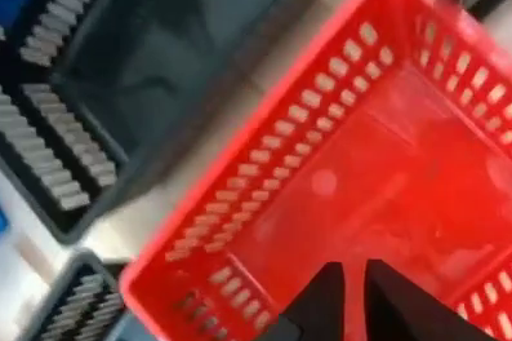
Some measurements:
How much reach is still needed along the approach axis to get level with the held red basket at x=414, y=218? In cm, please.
The gripper's remaining advance to be level with the held red basket at x=414, y=218 is 7.4 cm.
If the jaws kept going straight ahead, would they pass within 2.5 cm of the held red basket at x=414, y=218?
nope
